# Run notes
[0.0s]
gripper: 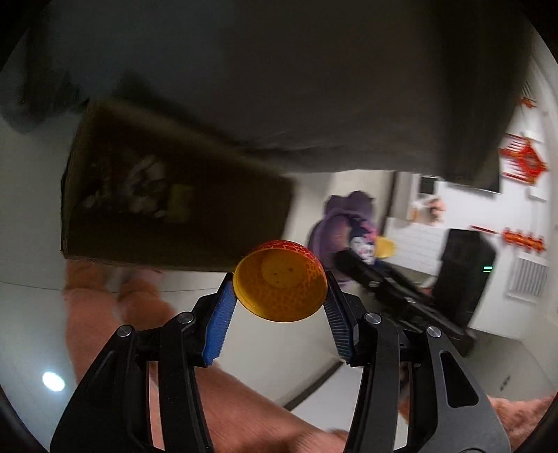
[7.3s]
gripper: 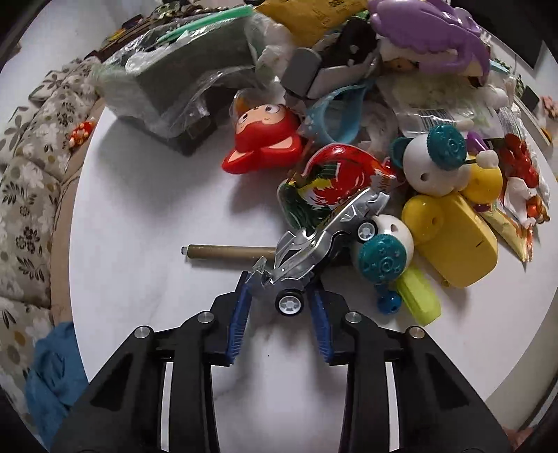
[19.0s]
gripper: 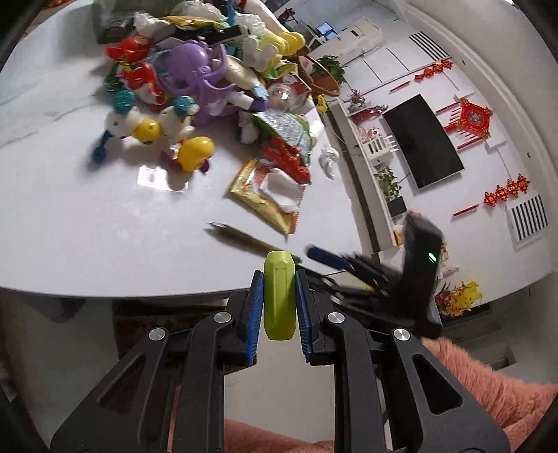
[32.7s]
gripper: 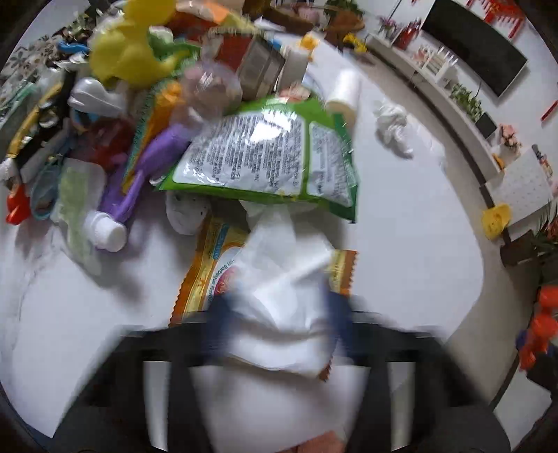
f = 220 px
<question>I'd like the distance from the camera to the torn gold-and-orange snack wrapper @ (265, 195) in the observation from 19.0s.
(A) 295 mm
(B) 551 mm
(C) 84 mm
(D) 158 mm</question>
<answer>(A) 295 mm</answer>
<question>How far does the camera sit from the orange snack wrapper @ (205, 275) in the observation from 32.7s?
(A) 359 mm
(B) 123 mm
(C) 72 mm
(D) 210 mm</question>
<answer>(B) 123 mm</answer>
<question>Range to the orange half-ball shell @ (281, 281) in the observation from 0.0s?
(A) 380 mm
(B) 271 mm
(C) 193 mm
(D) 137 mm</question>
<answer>(D) 137 mm</answer>
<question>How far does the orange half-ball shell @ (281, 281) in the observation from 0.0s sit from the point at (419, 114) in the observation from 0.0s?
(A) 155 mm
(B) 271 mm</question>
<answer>(A) 155 mm</answer>
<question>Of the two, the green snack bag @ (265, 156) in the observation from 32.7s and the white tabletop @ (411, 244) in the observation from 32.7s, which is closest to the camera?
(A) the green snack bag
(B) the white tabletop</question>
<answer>(A) the green snack bag</answer>
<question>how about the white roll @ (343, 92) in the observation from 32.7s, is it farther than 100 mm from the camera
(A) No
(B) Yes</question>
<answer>(B) Yes</answer>
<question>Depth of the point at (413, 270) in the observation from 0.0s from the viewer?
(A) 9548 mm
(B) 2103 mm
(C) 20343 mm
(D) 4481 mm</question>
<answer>(B) 2103 mm</answer>
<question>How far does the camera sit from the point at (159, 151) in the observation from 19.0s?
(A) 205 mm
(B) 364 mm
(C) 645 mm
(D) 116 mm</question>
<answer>(A) 205 mm</answer>
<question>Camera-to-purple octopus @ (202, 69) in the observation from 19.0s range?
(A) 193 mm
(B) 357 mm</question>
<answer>(A) 193 mm</answer>
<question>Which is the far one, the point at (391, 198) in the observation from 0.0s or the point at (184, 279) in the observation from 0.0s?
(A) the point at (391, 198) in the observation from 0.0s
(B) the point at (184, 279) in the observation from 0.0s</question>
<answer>(A) the point at (391, 198) in the observation from 0.0s</answer>
